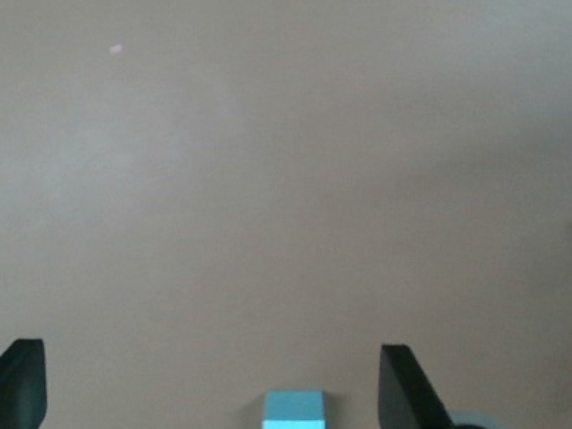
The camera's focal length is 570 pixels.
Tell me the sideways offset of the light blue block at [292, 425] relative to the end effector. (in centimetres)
Approximately 5.2cm right.
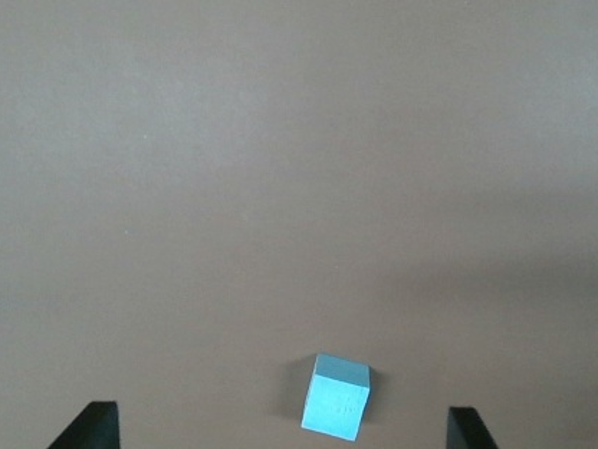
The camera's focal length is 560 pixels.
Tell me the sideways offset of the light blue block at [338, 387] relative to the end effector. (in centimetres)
Approximately 2.9cm right.
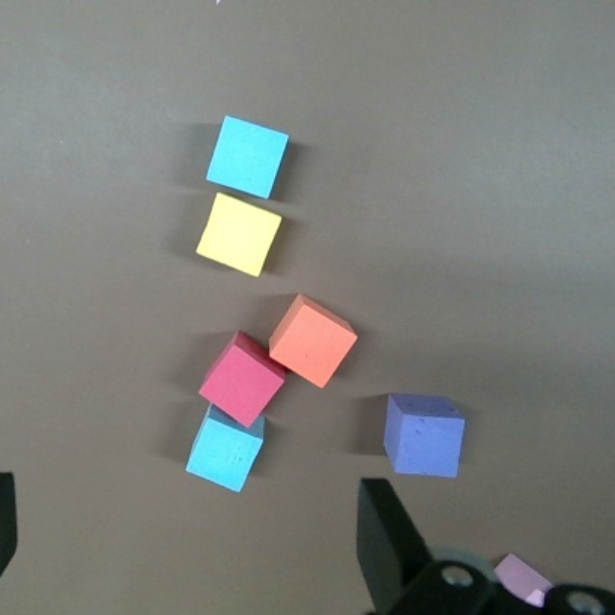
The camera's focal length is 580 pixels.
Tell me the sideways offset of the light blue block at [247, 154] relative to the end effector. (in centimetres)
Approximately 3.0cm right.
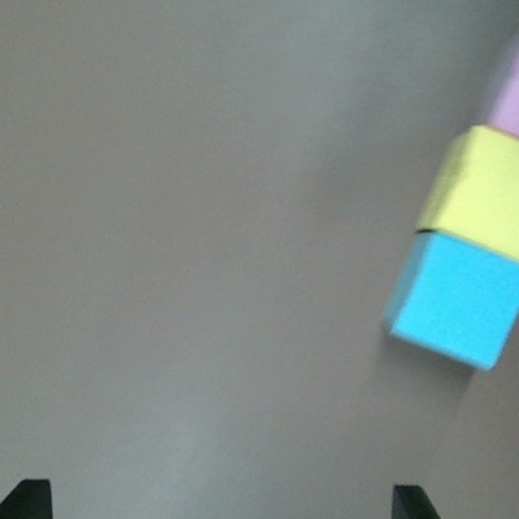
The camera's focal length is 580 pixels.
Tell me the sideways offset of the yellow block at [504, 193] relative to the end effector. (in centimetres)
Approximately 14.0cm right.
